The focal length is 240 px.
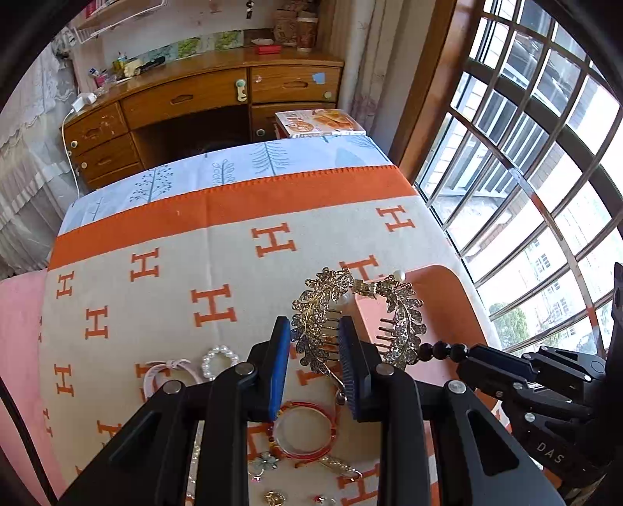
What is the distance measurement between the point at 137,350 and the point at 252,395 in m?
0.223

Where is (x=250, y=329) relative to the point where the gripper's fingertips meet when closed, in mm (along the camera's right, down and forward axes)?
(-61, 31, 102)

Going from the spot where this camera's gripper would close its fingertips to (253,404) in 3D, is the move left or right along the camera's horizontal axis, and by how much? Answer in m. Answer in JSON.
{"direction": "left", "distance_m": 0.018}

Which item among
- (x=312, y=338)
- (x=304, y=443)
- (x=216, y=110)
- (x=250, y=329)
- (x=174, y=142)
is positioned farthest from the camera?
(x=174, y=142)

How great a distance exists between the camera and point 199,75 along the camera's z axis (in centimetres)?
56.1

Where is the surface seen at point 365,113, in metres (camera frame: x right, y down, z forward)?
(0.227, -0.611, 0.813)

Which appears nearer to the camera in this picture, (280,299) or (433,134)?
(280,299)

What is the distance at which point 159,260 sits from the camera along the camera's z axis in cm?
26.0

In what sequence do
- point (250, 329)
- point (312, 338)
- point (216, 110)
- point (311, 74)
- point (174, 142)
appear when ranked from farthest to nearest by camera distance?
point (174, 142)
point (216, 110)
point (311, 74)
point (250, 329)
point (312, 338)

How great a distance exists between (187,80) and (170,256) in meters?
0.734

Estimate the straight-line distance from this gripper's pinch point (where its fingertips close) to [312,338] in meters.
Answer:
0.008

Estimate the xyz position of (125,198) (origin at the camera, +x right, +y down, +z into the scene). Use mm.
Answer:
(-320, -113, 312)

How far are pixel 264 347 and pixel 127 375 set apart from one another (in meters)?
0.223

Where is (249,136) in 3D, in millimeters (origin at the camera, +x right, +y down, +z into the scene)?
(-244, -518, 847)

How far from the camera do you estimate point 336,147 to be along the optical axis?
40.5cm

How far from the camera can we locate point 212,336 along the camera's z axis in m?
0.224

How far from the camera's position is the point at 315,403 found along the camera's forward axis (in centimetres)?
20.0

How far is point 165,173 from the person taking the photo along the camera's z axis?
1.137 ft

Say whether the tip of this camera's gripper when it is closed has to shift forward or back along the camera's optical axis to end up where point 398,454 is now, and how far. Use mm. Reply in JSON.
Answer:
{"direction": "back", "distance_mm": 89}

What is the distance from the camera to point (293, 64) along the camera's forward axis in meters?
0.612

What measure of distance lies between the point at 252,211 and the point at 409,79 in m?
0.717

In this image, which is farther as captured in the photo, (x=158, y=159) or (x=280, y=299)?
(x=158, y=159)

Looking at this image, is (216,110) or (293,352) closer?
(293,352)

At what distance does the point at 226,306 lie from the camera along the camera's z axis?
24.1 centimetres

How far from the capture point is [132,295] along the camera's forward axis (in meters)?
0.233

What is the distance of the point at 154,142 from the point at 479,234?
1.315 metres

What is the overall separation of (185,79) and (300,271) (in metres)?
0.820
